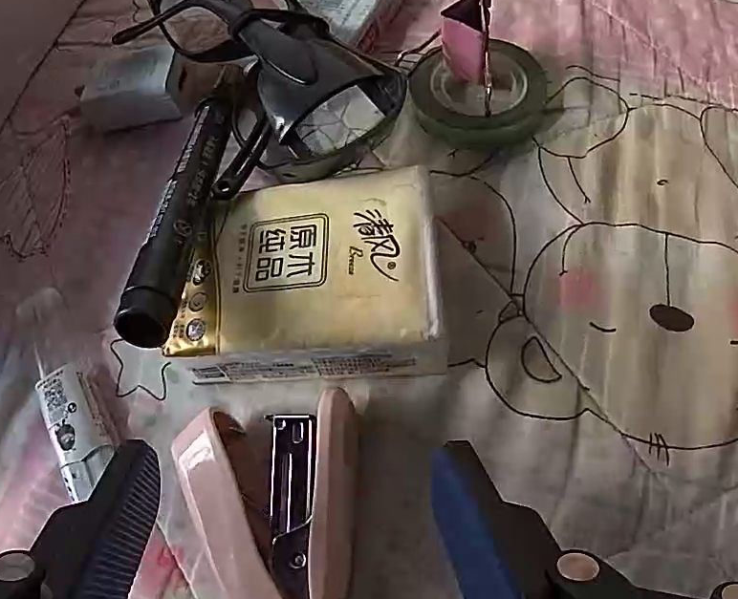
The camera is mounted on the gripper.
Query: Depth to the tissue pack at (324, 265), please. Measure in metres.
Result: 0.151m
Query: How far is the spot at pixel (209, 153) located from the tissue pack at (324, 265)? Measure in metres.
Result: 0.054m
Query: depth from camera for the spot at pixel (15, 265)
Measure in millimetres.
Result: 203mm
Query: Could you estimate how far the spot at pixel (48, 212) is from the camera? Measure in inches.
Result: 8.3in
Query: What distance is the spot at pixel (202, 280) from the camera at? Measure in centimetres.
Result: 15.6cm
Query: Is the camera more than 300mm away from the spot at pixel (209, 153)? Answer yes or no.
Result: no
